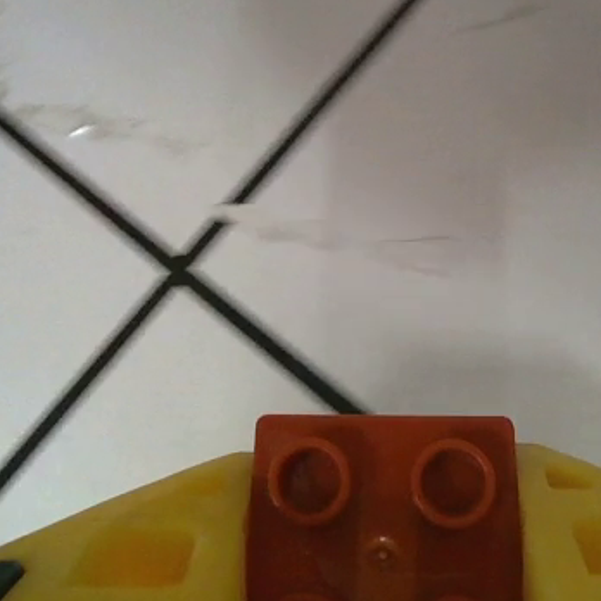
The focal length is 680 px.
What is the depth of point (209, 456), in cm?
11.8
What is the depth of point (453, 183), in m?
0.128
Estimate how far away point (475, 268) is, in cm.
12.2
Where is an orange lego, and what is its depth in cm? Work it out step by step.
Pixel: (387, 532)
Edges: (247, 531), (520, 531)
Size in pixels = 520 - 247 = 273 px
Real size ≈ 3.2 cm
Depth = focal length · real size / size in pixels = 680 · 3.2 / 273 = 8.0 cm
